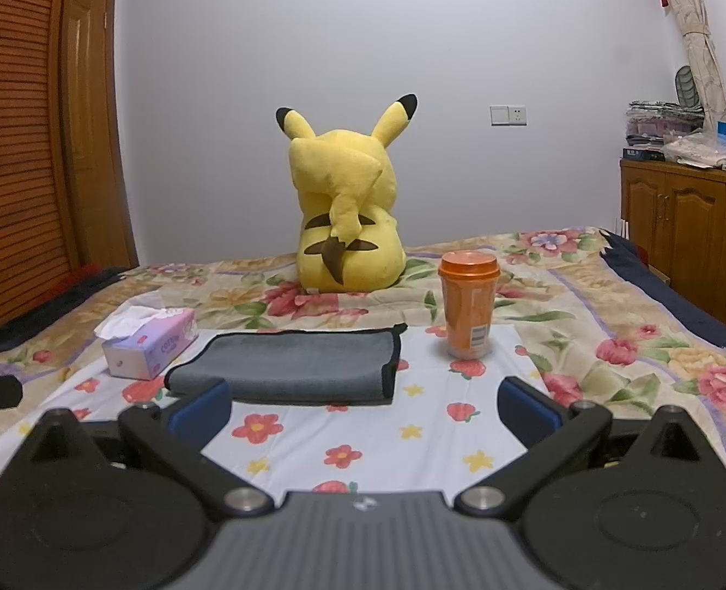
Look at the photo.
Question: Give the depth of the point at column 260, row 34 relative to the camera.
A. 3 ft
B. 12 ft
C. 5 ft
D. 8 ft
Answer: C.

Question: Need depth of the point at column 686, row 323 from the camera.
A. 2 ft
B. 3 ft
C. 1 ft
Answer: A.

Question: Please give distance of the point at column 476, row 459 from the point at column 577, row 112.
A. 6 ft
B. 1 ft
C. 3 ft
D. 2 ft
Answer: A.

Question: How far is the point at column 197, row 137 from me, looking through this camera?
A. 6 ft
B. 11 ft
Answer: A.

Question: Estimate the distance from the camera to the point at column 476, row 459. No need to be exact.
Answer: 1 ft

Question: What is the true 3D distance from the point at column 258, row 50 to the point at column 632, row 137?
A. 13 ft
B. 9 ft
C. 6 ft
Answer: C.

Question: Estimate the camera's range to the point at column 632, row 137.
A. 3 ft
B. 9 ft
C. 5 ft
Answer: C.

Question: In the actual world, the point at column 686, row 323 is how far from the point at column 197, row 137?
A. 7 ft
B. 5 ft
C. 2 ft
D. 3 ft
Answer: A.

